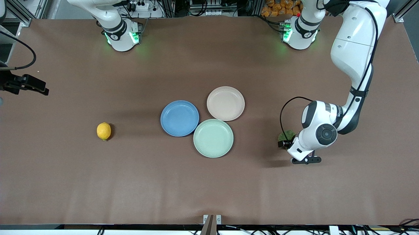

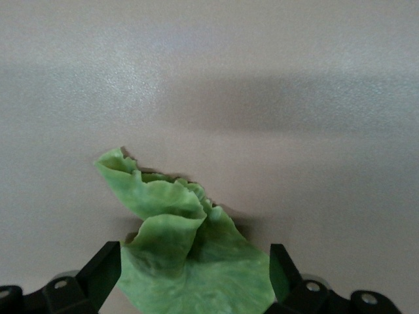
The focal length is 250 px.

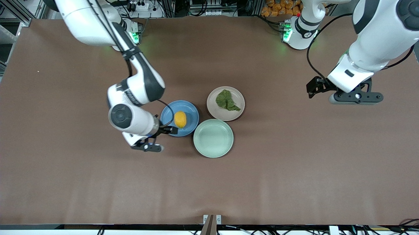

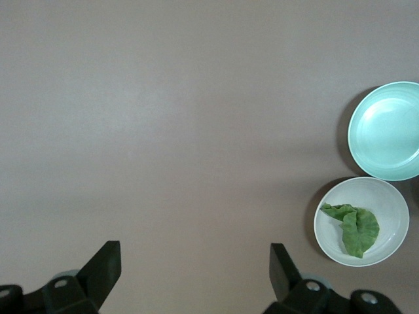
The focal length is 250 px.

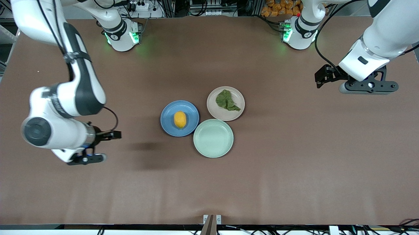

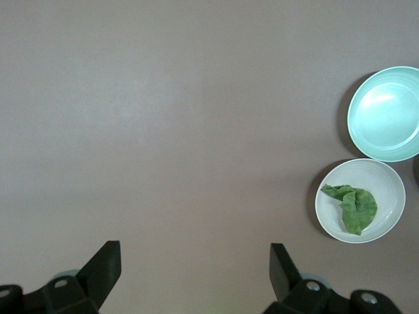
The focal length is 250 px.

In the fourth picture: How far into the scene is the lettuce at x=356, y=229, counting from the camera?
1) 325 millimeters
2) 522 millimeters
2)
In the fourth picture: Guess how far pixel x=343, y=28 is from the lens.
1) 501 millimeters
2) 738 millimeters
1)
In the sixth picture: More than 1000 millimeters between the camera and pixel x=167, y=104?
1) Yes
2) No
2)
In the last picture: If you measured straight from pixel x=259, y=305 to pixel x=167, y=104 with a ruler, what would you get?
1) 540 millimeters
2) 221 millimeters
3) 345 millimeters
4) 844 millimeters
1)
